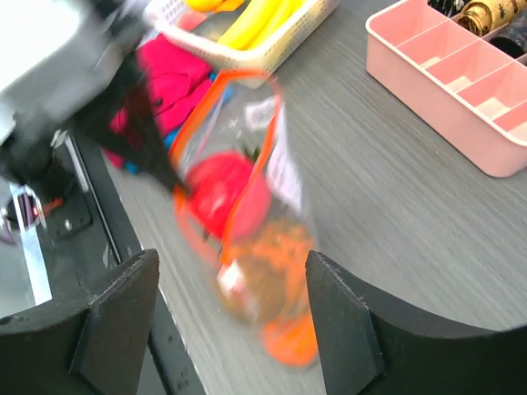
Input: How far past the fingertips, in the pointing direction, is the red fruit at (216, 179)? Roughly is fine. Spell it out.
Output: Twelve centimetres
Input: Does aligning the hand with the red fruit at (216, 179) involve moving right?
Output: No
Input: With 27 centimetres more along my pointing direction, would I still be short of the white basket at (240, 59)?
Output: Yes
